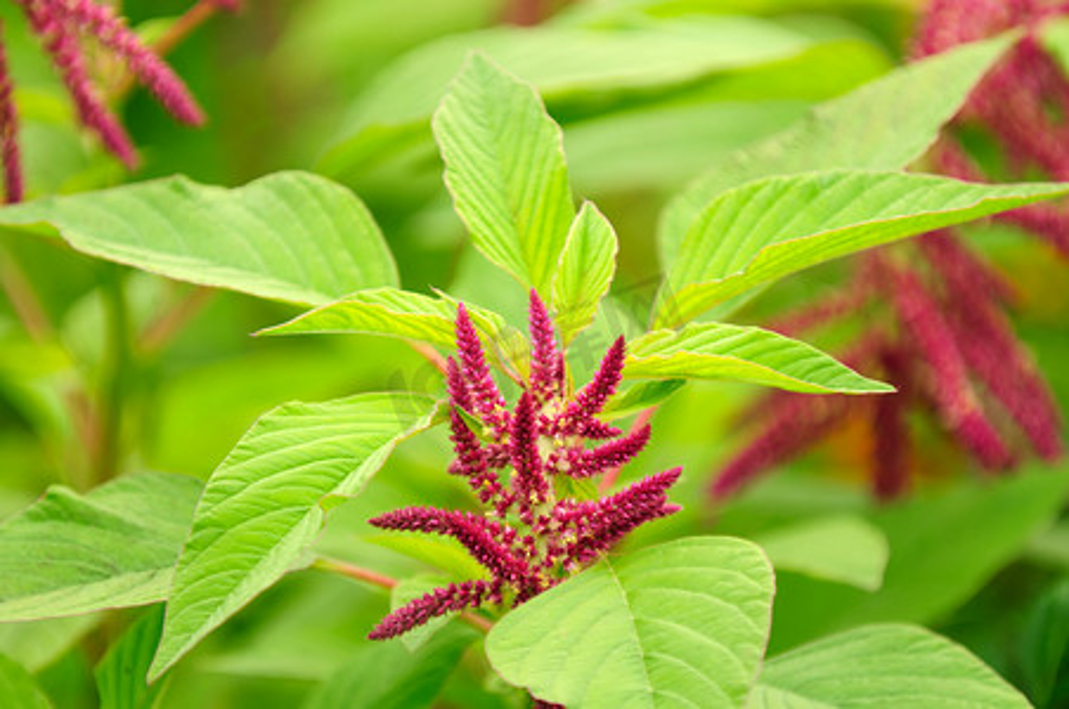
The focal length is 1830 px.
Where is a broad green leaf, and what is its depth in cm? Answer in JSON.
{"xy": [552, 69], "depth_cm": 57.0}
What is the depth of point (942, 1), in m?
0.604
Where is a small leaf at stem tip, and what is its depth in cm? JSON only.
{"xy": [743, 360], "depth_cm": 40.1}
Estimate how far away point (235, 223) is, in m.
0.473
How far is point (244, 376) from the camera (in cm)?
73.7
